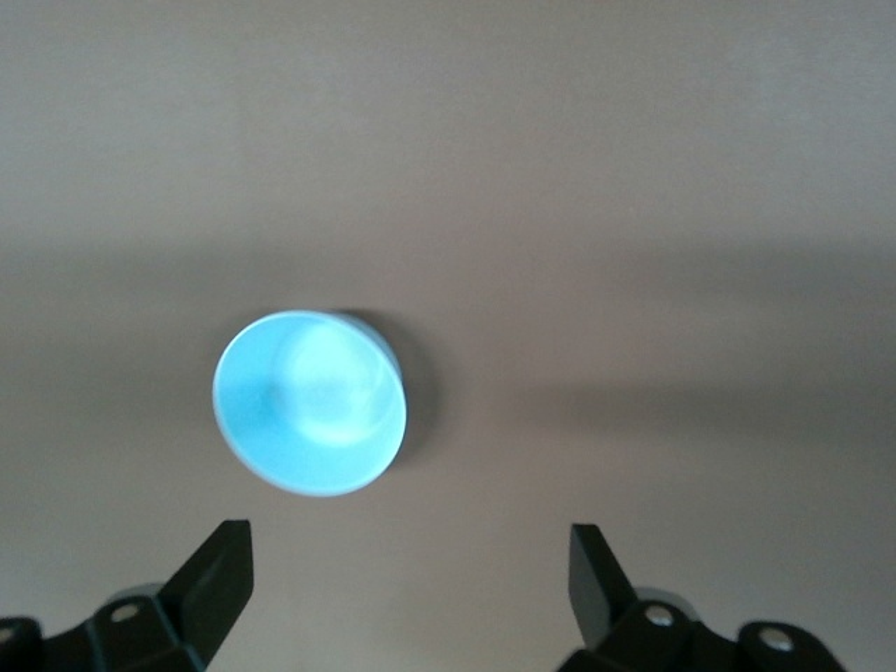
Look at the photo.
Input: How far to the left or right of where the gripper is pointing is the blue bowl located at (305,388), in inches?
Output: left 3.4
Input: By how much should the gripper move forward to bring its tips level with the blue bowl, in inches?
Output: 8.1
